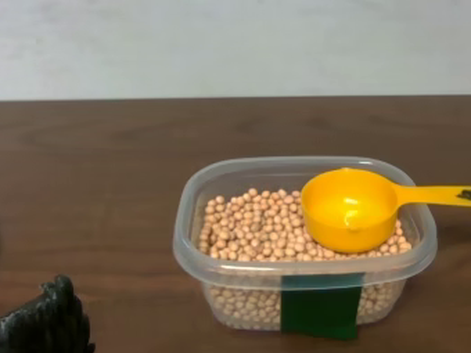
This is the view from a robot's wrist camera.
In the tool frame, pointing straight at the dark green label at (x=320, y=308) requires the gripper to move down.
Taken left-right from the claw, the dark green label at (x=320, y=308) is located 0.013 meters to the right.
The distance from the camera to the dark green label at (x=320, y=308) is 0.271 meters.
